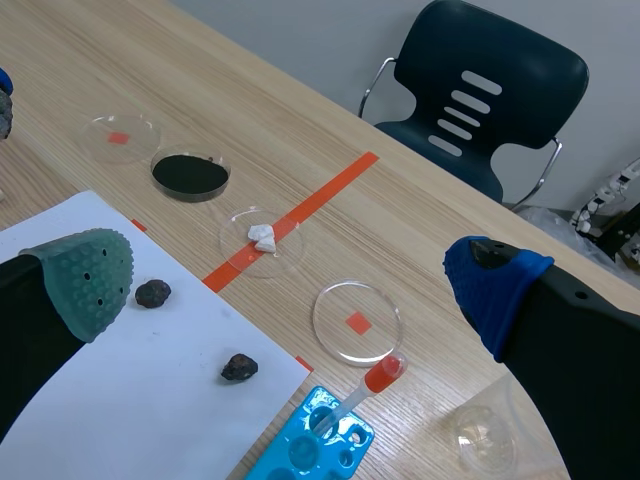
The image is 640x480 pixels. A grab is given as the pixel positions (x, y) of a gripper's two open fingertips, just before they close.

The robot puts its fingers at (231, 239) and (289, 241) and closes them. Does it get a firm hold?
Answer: Yes

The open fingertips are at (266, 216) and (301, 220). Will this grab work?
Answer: No

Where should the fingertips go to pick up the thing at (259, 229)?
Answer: [[238, 236], [285, 245]]

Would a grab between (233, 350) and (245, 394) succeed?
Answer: Yes

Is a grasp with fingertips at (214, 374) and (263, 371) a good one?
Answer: Yes

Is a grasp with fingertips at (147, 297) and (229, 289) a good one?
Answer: No

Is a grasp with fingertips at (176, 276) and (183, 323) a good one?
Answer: No

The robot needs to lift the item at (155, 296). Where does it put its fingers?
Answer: [[109, 299], [195, 292]]

